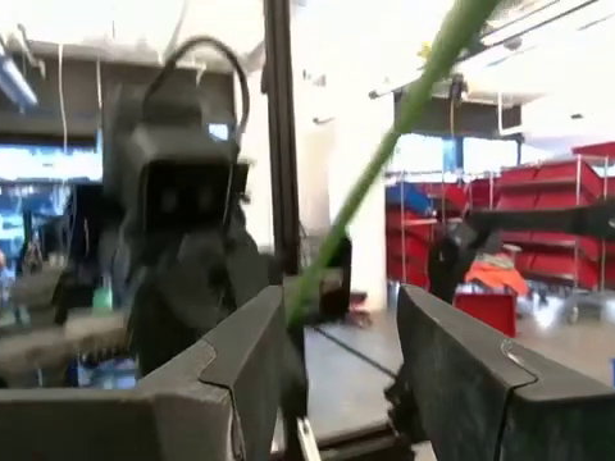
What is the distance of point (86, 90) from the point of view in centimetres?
396.7

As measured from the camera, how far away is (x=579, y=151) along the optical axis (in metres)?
4.510

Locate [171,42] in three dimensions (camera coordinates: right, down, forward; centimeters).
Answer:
(-128.4, -176.4, 388.6)

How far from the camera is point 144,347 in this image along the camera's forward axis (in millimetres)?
173

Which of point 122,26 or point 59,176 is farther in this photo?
point 59,176

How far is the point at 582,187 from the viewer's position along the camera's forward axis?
14.611ft

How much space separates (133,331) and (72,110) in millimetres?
4499

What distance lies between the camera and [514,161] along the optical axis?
5.187 metres

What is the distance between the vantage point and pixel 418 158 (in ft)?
16.531

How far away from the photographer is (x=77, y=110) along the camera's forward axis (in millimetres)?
3943

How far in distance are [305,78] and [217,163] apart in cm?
459.7

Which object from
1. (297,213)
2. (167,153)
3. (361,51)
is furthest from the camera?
(361,51)

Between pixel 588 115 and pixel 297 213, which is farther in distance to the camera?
pixel 588 115

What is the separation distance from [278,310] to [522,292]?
4979mm

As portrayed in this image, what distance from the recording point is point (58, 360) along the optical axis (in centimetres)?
17.2

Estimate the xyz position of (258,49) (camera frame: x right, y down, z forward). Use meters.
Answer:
(-0.490, -1.795, 4.113)

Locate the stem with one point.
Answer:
[402, 115]

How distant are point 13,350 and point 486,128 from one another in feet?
18.721
